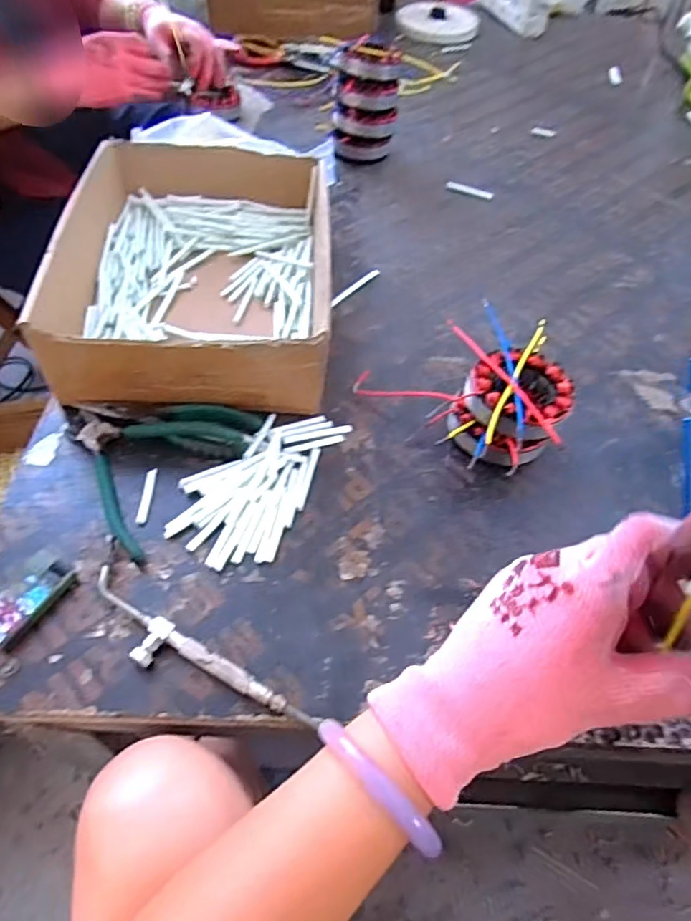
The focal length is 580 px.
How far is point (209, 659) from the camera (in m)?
0.376
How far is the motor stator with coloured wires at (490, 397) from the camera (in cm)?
51.2
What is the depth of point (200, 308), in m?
0.532
